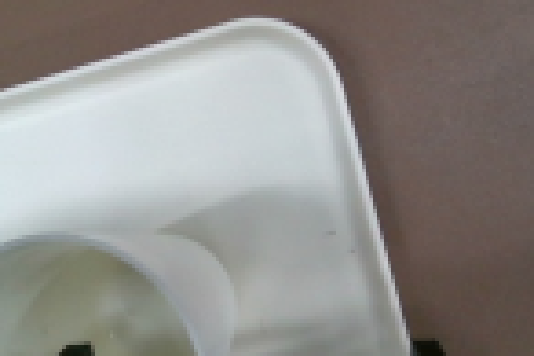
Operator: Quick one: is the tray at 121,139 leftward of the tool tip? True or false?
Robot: True
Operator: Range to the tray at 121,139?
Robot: About 214 millimeters
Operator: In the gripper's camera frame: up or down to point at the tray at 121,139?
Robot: Up
